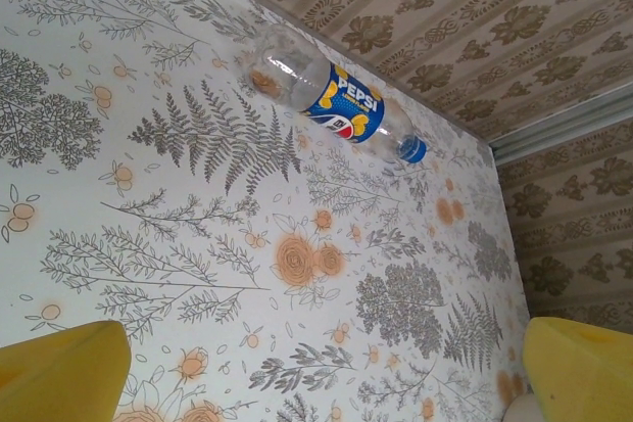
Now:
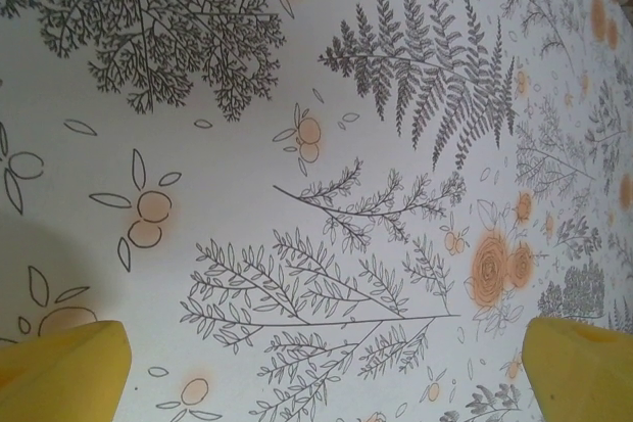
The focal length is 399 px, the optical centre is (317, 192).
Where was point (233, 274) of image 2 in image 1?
[75, 248]
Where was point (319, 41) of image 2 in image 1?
[126, 129]
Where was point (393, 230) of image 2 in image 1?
[196, 229]
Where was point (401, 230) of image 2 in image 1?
[203, 230]
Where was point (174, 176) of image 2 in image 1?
[35, 196]
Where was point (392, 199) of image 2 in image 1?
[193, 211]
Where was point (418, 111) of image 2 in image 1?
[208, 161]
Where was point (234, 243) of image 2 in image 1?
[75, 231]
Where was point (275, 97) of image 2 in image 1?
[98, 157]
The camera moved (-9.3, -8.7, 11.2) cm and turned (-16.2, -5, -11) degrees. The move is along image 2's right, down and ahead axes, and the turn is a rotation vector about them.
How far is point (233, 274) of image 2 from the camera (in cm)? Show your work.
Same point in image 1: (75, 248)
Lens distortion: small
Without the rotation = (75, 248) rotated by (16.2, 5, 11) degrees = (122, 92)
Disparity in y = 92 − 274 = -182 px
Pixels from centre = 92 − 192 = -100 px
Depth = (focal length × move down − pixels from centre × move ahead) ÷ disparity = (399 × (-8.7) − (-100) × 11.2) ÷ (-182) = (-3471.3 − (-1120)) ÷ (-182) = -2351.3 ÷ (-182) = 12.9 cm
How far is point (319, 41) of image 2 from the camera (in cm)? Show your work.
Same point in image 1: (126, 129)
Lens distortion: small
Without the rotation = (126, 129) rotated by (16.2, 5, 11) degrees = (178, -26)
Disparity in x = 178 − 319 = -141 px
Pixels from centre = 178 − 317 = -139 px
Depth = (focal length × move right − pixels from centre × move ahead) ÷ disparity = (399 × (-9.3) − (-139) × 11.2) ÷ (-141) = (-3710.7 − (-1556.8)) ÷ (-141) = -2153.9 ÷ (-141) = 15.3 cm
